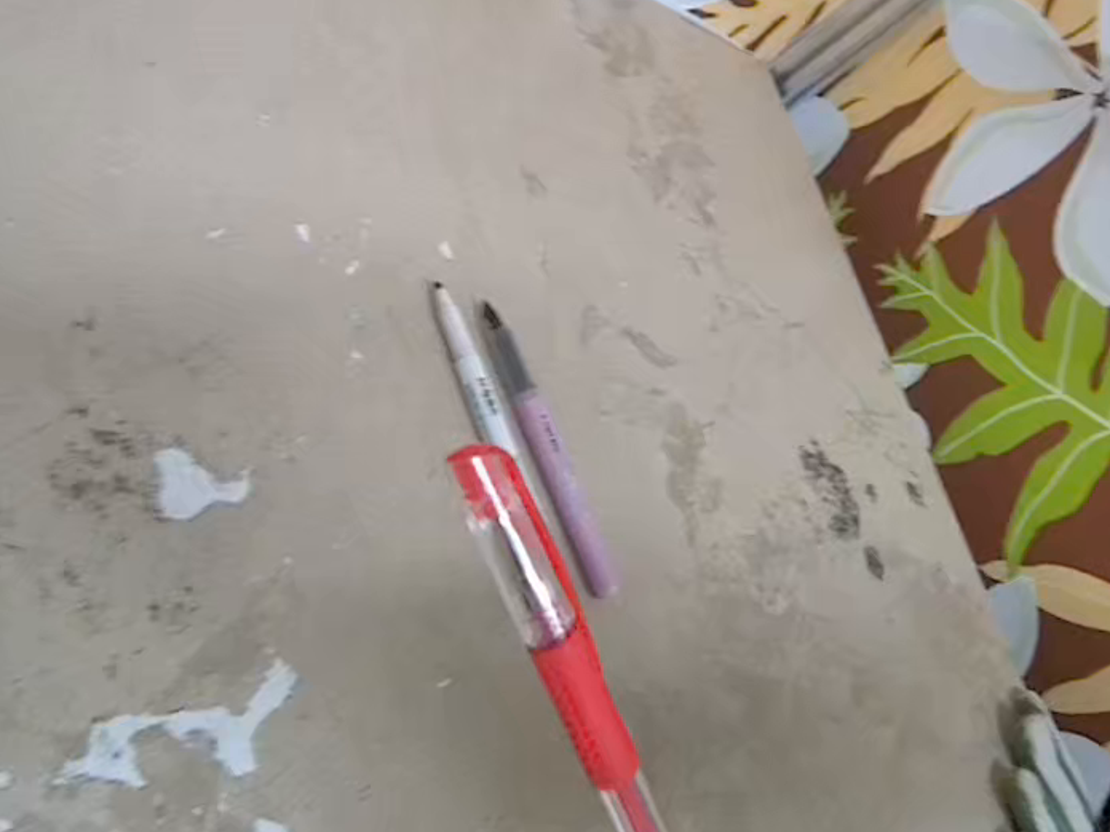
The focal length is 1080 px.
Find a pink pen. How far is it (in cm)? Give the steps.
Pixel: (521, 385)
Edges: (487, 302), (608, 595)
Apparent span = sqrt((608 - 487)^2 + (595 - 302)^2) = 317 px
True span ≈ 12.1 cm
Distance from the camera = focal length * true span / apparent span = 1080 * 12.1 / 317 = 41.2 cm
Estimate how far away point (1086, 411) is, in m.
0.74
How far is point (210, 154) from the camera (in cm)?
37.7
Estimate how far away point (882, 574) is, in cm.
60.5
